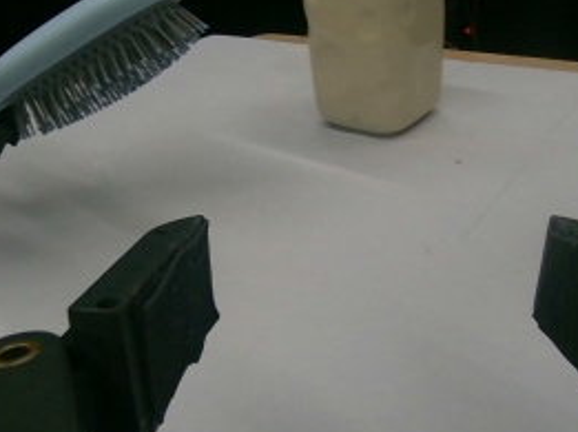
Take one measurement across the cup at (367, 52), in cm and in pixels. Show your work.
Physical size ≈ 9.4 cm
Endpoints: (311, 52), (441, 52)
Size in pixels = 441 - 311 = 130 px
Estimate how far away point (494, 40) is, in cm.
174.3
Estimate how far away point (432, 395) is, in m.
0.174
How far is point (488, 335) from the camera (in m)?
0.194
